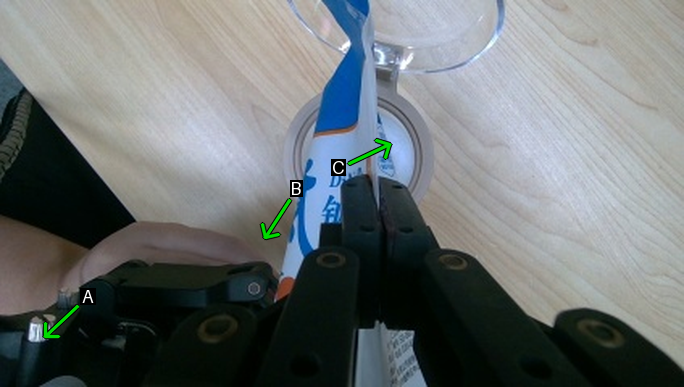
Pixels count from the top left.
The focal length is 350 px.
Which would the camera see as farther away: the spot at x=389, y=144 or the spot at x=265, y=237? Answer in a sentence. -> When the spot at x=389, y=144 and the spot at x=265, y=237 are compared by camera distance, the farther is the spot at x=265, y=237.
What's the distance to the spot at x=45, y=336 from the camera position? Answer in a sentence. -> From the viewpoint of this photo, the spot at x=45, y=336 is 98 millimetres away.
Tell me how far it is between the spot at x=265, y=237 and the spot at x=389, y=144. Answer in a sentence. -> The vector from the spot at x=265, y=237 to the spot at x=389, y=144 has a length of 146 millimetres.
